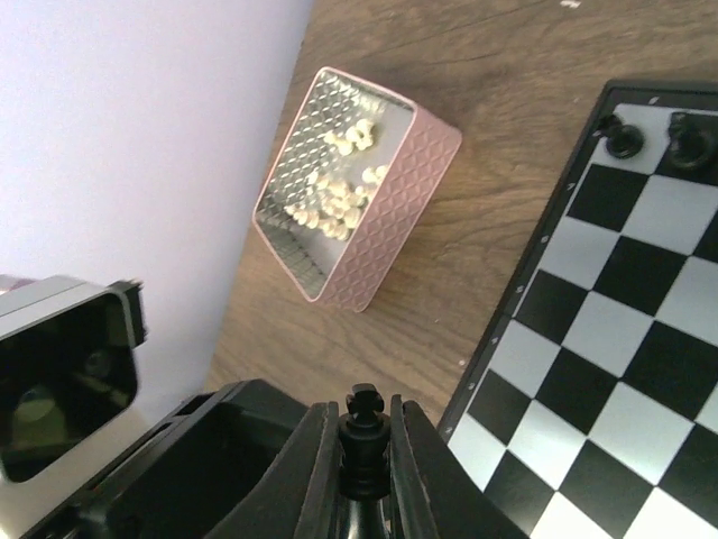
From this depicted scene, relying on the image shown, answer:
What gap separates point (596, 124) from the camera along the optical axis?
23.9 centimetres

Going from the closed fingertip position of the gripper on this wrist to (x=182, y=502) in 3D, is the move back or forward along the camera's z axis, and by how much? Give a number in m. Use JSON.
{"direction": "forward", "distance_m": 0.043}

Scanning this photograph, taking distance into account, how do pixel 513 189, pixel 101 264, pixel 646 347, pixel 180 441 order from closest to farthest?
1. pixel 180 441
2. pixel 646 347
3. pixel 513 189
4. pixel 101 264

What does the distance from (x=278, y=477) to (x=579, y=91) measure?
0.950 ft

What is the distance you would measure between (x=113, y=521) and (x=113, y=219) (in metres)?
0.511

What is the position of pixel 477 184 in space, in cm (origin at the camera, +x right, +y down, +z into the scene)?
(8.6, -6.1, 31.3)

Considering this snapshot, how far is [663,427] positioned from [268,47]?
64.1 cm

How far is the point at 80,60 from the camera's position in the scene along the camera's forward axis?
501 millimetres

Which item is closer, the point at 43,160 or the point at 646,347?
the point at 646,347

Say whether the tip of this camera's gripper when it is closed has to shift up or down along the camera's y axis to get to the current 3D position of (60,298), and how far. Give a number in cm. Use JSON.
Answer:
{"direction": "up", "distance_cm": 2.6}

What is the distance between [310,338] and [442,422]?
0.185 meters

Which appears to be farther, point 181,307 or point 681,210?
point 181,307

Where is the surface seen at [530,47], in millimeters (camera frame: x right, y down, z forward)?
(121, -154, 302)

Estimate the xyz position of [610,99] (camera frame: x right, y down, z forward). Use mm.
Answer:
(138, -92, 235)

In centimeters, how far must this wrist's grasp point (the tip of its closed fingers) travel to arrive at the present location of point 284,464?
3.3

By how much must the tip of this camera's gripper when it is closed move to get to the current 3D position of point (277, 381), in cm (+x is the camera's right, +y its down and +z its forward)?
(-8.4, 8.2, 36.1)

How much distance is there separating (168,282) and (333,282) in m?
0.357

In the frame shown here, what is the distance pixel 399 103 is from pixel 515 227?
0.160m

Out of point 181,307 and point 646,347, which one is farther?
point 181,307

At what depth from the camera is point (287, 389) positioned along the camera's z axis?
441 mm

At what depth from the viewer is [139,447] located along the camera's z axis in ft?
0.481

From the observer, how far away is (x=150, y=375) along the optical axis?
0.609 m

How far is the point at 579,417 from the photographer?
214 mm

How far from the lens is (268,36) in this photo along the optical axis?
62.4cm

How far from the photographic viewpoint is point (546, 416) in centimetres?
22.7

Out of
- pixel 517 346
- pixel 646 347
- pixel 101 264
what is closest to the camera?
pixel 646 347

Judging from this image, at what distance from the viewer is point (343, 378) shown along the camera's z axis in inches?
14.88
